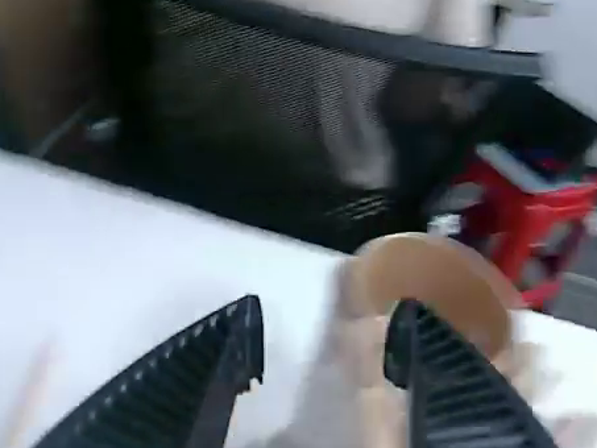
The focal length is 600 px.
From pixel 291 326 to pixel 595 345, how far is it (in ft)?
0.854

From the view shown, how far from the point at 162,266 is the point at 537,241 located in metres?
1.105

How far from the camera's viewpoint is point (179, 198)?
2.600 ft

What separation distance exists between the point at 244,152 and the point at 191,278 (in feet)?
1.032

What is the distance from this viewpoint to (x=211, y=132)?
2.435 feet

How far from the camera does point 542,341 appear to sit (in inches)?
20.01

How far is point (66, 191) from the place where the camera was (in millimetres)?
516

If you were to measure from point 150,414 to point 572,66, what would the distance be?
2165 millimetres

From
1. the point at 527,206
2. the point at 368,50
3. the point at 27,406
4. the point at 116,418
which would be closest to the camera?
the point at 116,418

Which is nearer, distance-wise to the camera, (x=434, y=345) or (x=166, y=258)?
(x=434, y=345)

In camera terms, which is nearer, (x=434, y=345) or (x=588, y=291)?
(x=434, y=345)

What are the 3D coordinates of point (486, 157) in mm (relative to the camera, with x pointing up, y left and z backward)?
(149, -421, -1359)

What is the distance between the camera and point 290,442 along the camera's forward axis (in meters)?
0.389

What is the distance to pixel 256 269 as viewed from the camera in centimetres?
49.2

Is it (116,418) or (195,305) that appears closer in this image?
(116,418)

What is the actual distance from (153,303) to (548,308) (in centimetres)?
140.5

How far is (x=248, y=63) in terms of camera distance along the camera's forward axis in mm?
652

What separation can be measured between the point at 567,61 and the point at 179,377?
84.49 inches

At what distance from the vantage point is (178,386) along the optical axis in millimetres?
102

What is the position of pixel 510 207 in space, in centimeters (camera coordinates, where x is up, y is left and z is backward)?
(3.7, -46.4, -133.5)

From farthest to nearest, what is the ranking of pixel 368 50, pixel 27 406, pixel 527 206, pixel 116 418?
pixel 527 206, pixel 368 50, pixel 27 406, pixel 116 418

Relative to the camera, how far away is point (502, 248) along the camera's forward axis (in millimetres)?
1390

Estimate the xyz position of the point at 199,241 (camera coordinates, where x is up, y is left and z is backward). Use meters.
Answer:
(-0.015, 0.084, -0.504)
